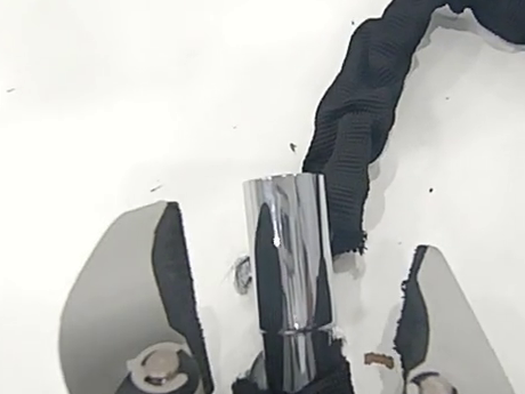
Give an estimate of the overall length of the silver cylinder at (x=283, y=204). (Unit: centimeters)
4.7 centimeters
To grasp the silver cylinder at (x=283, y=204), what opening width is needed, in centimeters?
1.7 centimeters
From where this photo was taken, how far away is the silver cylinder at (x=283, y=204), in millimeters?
123 millimeters
